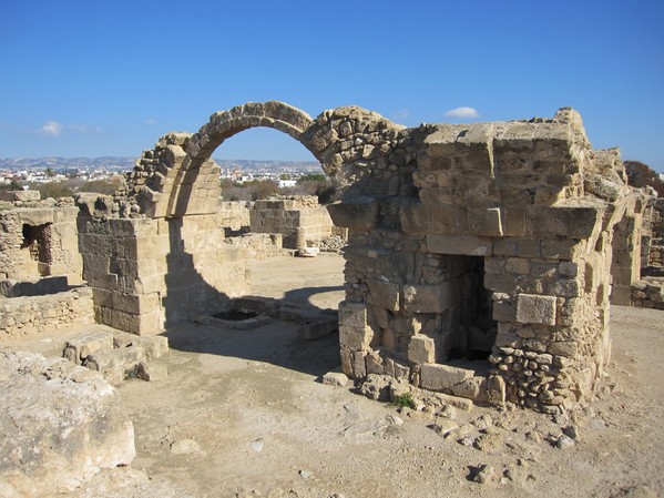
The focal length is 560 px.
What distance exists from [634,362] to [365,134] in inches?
176

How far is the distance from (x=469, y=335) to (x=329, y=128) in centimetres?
314

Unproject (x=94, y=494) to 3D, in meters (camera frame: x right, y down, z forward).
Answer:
(-1.48, 1.53, 3.52)

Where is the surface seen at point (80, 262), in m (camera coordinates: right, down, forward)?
(-6.74, 0.36, 15.07)

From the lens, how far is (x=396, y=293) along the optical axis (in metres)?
6.22

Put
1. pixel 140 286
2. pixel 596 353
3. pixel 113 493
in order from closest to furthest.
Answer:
pixel 113 493 < pixel 596 353 < pixel 140 286

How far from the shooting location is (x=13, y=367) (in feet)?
14.6

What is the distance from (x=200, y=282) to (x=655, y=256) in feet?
31.9

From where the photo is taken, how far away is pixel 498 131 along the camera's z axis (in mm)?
5455

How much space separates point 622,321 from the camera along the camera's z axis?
910 centimetres

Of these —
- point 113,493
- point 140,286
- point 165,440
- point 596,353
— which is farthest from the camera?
point 140,286

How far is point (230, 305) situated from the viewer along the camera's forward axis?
10295mm

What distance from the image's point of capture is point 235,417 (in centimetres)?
585

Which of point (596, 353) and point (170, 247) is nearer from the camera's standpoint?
point (596, 353)

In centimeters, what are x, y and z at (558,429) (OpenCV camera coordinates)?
(211, 169, 526)

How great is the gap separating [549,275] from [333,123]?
3.06 meters

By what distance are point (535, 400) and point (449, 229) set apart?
1.92 m

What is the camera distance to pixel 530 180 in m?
5.35

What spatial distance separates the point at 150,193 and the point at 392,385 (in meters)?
5.17

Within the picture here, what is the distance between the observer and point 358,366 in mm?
6567

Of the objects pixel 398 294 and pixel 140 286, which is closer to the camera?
pixel 398 294

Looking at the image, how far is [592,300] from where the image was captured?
20.3 ft
